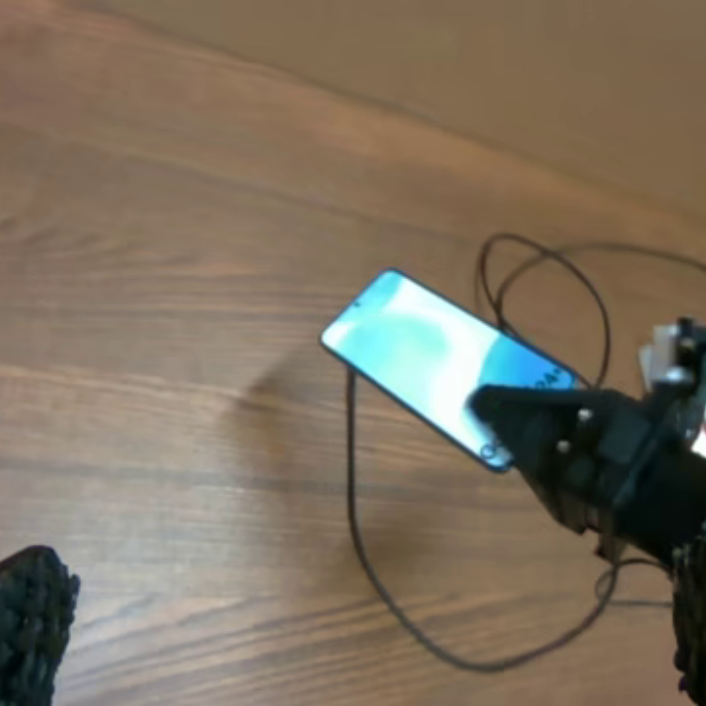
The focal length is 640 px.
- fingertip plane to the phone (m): 0.299
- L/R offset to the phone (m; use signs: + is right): +0.022
